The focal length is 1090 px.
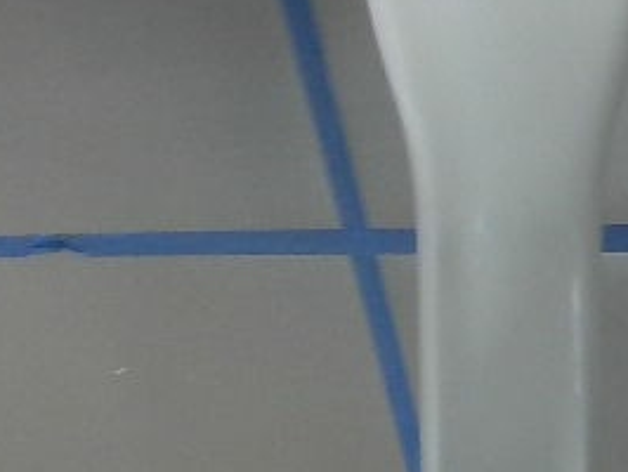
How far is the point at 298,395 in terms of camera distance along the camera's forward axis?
0.408 m

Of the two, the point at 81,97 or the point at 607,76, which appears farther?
the point at 81,97

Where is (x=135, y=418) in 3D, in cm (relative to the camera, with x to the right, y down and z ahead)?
(-7.0, 7.2, 45.1)

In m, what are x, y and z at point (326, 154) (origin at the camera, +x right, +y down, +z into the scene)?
(0.004, -0.026, 0.345)

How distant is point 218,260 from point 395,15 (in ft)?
0.875

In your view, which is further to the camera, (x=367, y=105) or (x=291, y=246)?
(x=291, y=246)

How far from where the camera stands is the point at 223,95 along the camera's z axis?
34.9 centimetres

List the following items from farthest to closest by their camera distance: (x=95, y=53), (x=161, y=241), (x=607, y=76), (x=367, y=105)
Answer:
(x=161, y=241) > (x=95, y=53) > (x=367, y=105) > (x=607, y=76)

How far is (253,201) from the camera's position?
1.203 feet

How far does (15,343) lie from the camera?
45.5 centimetres

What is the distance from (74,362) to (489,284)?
34.2 cm

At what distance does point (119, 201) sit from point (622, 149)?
178 millimetres

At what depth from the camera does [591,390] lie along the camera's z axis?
0.432 ft

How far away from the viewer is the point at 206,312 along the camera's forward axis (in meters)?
0.403

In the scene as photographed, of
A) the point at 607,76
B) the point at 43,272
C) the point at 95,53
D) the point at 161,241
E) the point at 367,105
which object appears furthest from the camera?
the point at 43,272

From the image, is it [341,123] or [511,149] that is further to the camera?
[341,123]

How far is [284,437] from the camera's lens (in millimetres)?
423

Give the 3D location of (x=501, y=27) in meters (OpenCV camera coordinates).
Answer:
(0.021, -0.023, 0.119)

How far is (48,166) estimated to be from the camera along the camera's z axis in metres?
0.395

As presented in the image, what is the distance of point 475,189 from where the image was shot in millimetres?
125

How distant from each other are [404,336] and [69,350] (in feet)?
0.474

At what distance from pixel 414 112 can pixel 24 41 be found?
0.267 metres

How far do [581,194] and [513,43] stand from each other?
0.020 metres
